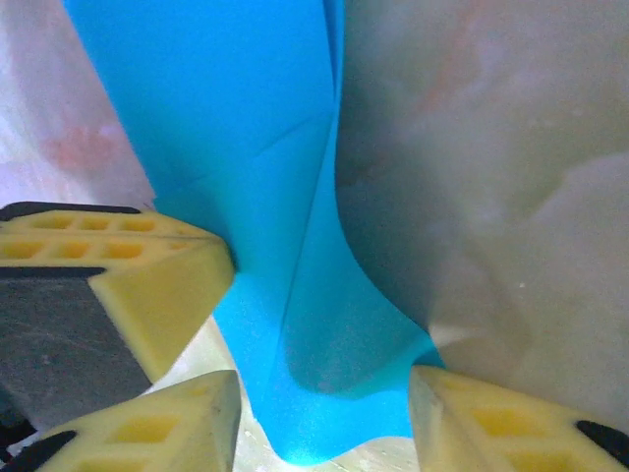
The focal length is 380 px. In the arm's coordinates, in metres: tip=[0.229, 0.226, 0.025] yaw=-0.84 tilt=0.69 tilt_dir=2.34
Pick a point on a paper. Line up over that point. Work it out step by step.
Paper: pixel (295, 295)
Going straight down, the gripper lands at: (353, 358)
Offset right in the image: about -0.019 m
Offset up in the image: about 0.012 m
Image right, in the arm's axes = (cos(yaw), sin(yaw)) = (cos(-0.84), sin(-0.84)) = (0.667, -0.745)
Image up, in the arm's axes = (-sin(yaw), cos(yaw)) = (0.745, 0.667)
Move = offset right * image right + offset up * image up = -0.019 * (0.667, -0.745) + 0.012 * (0.745, 0.667) = (-0.004, 0.022) m
Goal = tip + move = (0.229, 0.226) + (-0.004, 0.022) = (0.225, 0.248) m
Distance to move = sqrt((-0.004)^2 + 0.022^2) = 0.022 m
Already lined up (within 0.02 m)? 0.022 >= 0.02, so no
